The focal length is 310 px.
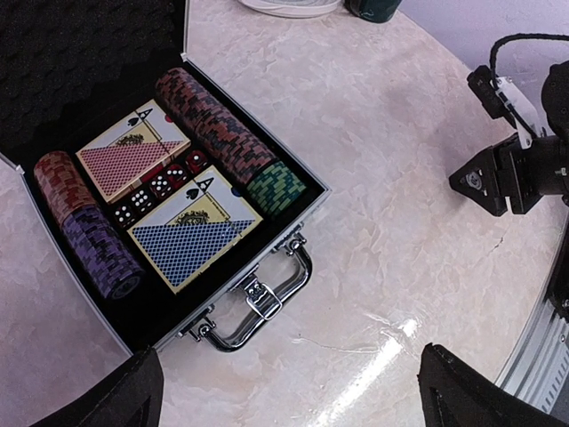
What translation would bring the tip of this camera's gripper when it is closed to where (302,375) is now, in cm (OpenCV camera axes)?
(1.3, 8.0, 13.8)

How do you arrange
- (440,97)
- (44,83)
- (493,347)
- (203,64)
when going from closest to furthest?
(44,83) < (493,347) < (203,64) < (440,97)

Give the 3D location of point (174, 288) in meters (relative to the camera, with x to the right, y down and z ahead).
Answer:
(-0.081, 0.055, 0.216)

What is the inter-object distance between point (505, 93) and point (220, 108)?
26.4 centimetres

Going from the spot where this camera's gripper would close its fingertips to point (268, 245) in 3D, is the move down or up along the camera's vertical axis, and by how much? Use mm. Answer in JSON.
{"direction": "up", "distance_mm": 28}

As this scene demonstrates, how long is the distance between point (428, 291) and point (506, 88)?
0.213m

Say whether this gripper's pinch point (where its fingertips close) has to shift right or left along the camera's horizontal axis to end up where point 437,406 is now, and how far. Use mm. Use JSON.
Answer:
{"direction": "right", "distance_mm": 47}

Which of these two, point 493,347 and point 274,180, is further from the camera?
point 493,347

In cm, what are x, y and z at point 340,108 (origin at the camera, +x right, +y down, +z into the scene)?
(6.1, -11.8, 33.7)

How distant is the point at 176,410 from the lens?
204mm

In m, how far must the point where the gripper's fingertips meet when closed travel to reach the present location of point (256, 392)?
0.158

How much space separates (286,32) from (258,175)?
0.827 feet

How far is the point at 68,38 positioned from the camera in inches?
6.64

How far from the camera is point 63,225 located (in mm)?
201

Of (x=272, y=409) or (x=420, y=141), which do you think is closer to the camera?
(x=272, y=409)

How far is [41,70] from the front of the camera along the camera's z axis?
0.563 ft

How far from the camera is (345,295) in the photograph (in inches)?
10.31

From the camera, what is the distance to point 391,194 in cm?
30.7

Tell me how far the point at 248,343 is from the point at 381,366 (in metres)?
0.118

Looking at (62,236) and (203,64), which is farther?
(203,64)

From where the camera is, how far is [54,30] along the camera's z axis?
0.500 ft

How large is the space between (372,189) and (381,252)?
0.064 m

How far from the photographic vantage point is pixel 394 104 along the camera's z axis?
1.168 ft

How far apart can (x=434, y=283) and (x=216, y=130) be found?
247 mm

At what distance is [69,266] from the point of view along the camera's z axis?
199 mm

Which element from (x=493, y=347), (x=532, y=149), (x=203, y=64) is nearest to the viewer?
(x=532, y=149)

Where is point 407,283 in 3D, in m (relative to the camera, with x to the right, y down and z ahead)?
(0.115, 0.065, 0.275)
